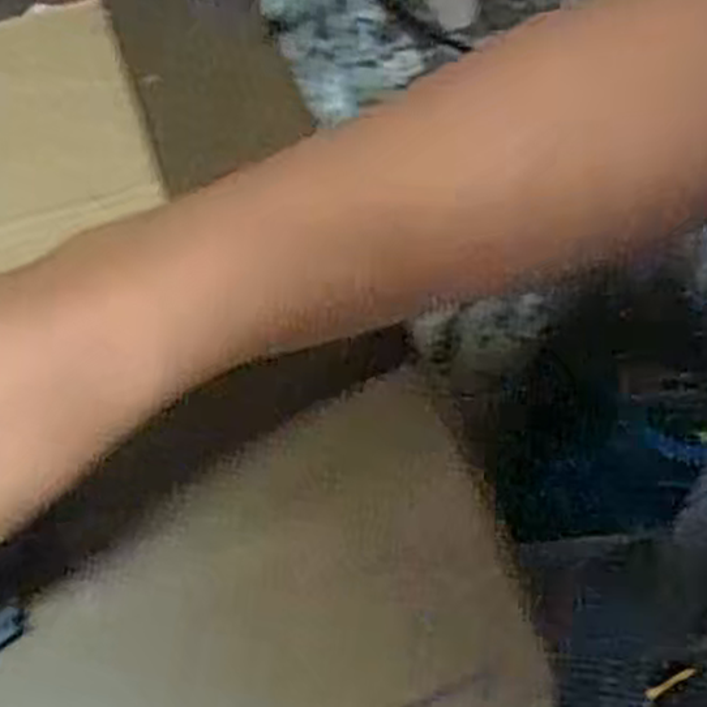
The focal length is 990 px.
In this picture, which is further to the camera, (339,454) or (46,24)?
(46,24)

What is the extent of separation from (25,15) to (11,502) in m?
0.285

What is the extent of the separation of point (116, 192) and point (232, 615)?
0.538 ft

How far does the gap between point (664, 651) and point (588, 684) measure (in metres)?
0.023

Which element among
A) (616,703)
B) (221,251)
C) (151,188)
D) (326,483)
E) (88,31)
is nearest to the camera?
(221,251)

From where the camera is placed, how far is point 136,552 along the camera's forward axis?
0.932ft

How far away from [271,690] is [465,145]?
0.501 ft

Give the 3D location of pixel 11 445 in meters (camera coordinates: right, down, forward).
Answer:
(-0.069, 0.019, 0.196)

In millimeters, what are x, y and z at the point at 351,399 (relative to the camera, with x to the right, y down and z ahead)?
(-1, 15, 319)

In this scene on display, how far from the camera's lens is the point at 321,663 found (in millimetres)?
269

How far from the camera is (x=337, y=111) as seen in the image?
1.719 feet

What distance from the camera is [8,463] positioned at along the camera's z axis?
196mm

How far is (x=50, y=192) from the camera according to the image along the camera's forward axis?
1.180ft

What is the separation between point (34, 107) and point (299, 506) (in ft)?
0.645

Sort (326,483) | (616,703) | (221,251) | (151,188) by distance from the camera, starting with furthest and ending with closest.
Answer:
(151,188)
(326,483)
(616,703)
(221,251)

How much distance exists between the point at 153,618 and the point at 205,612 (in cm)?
1.5

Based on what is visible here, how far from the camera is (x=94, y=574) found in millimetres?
280

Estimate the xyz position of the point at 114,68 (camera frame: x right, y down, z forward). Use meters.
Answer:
(-0.093, -0.110, 0.388)

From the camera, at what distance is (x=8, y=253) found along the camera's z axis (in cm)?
34.6

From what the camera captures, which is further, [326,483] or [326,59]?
[326,59]

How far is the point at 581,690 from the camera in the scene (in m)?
0.263

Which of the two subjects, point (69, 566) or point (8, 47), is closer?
point (69, 566)

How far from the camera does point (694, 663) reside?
0.888 ft
